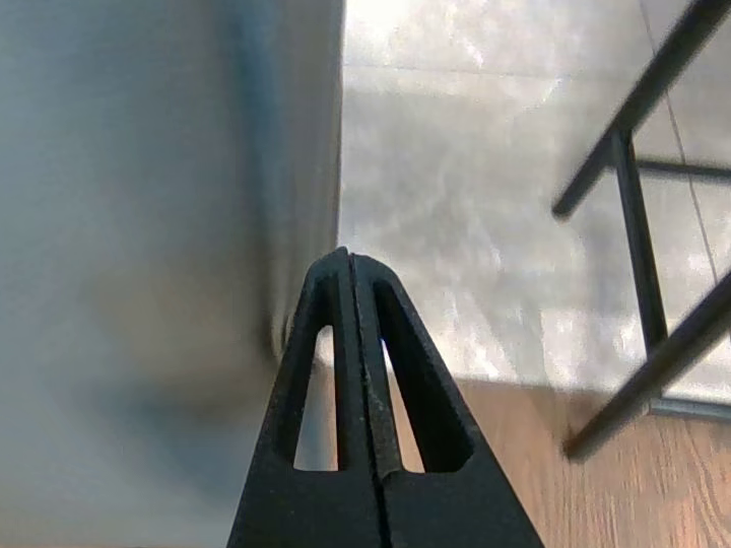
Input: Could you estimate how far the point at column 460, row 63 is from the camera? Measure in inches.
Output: 48.1 inches.
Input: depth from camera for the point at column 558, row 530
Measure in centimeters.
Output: 76.1 centimeters.
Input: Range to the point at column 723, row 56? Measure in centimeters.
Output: 126.7 centimeters.
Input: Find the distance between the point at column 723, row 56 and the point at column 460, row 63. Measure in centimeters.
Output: 47.4 centimeters.
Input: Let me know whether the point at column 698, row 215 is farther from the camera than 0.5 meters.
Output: Yes.
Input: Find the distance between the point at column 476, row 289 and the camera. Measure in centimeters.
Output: 94.2 centimeters.
